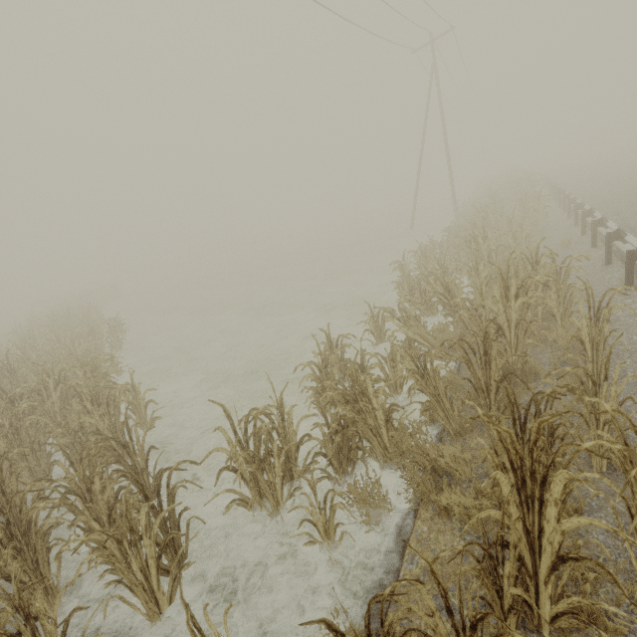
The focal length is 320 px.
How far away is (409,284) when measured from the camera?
979 centimetres

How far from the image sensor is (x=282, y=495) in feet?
14.2

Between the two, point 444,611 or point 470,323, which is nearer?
point 444,611

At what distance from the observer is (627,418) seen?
80.3 inches

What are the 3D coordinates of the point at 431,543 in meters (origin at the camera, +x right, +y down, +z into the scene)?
(1.16, 2.32, 3.28)

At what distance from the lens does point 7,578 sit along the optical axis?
3.51m

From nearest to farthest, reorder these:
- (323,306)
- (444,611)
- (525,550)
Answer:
(525,550) < (444,611) < (323,306)

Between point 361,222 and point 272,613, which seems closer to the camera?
point 272,613

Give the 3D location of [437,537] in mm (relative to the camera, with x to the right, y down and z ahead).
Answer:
(1233, 2276, 3303)

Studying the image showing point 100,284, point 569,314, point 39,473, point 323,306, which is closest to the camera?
point 569,314

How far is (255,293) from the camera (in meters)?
22.1

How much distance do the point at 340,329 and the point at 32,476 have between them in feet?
28.4

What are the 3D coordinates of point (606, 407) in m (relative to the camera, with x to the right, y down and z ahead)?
(1.96, 0.61, 2.17)

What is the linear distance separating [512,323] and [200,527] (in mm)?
5579

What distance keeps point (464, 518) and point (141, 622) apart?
3.78m

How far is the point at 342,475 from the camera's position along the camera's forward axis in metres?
4.60

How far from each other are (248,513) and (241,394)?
13.4ft

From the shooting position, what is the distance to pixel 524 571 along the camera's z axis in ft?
7.26

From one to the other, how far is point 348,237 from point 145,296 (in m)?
24.5

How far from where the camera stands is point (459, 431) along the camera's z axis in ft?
14.6

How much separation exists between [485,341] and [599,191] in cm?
2147

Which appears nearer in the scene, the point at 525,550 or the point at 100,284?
the point at 525,550
